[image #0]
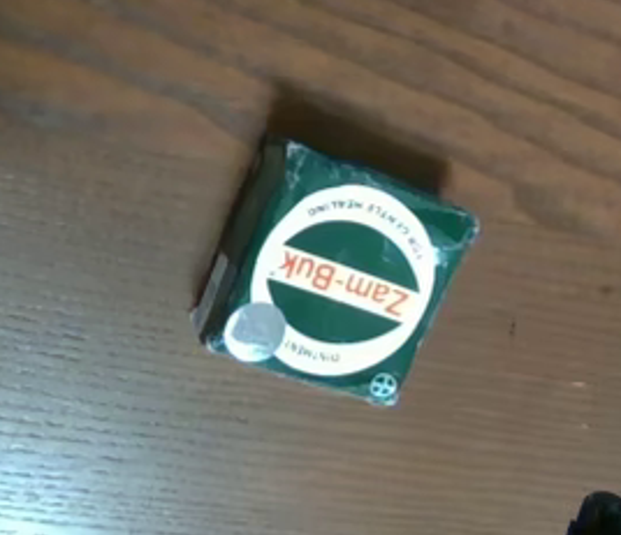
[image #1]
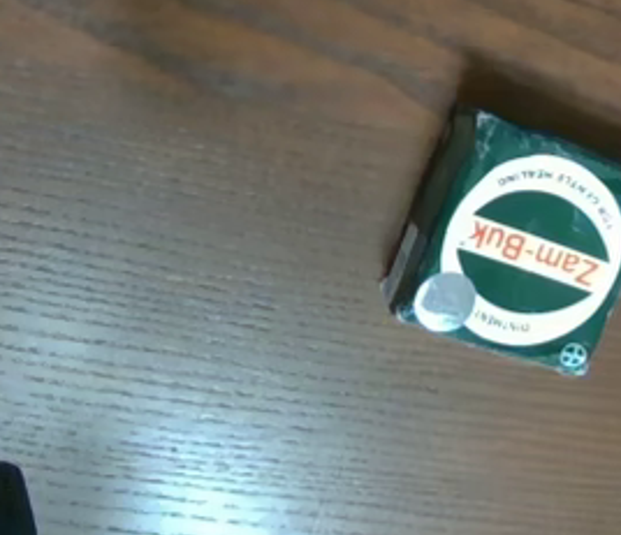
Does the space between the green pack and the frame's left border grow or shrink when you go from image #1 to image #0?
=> Shrink.
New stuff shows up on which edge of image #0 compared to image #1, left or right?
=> Right.
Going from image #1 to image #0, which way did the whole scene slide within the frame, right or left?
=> Left.
